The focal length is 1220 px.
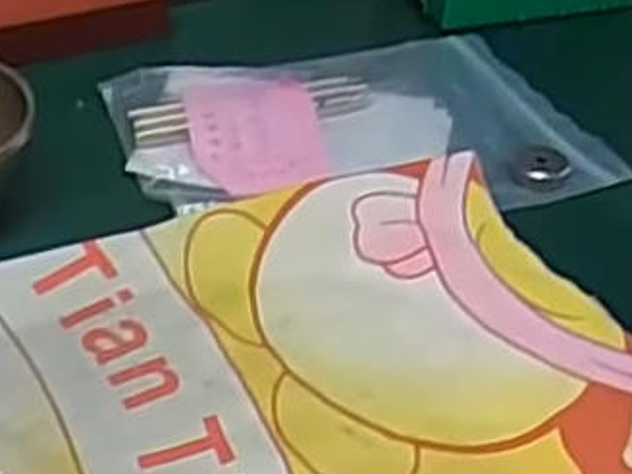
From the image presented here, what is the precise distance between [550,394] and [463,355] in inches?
1.52

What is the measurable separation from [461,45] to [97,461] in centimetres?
35.4

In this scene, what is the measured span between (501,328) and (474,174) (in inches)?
3.57

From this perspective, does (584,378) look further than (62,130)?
No

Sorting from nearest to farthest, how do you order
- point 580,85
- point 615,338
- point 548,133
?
1. point 615,338
2. point 548,133
3. point 580,85

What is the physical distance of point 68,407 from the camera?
45.4 cm

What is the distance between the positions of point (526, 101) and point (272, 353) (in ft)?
0.79

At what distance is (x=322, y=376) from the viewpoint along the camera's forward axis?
18.84 inches

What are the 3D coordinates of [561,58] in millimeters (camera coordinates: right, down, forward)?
(142, -103, 717)

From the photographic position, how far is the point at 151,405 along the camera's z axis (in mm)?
460

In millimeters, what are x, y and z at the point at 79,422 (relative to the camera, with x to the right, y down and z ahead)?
(-88, 69, 448)

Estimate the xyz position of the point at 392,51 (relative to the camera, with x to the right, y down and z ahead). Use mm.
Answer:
(41, -101, 672)

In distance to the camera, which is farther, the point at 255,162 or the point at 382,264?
the point at 255,162

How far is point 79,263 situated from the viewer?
510 millimetres

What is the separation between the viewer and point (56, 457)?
43.1 centimetres

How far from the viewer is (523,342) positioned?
503 millimetres

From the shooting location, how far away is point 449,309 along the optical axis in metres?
0.52

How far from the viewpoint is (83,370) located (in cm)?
47.1

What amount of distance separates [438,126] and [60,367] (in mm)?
250

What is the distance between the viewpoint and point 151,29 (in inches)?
26.43

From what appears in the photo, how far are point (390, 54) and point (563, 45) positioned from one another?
0.397 feet

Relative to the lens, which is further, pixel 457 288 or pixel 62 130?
pixel 62 130

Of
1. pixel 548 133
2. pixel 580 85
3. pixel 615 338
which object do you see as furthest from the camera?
pixel 580 85
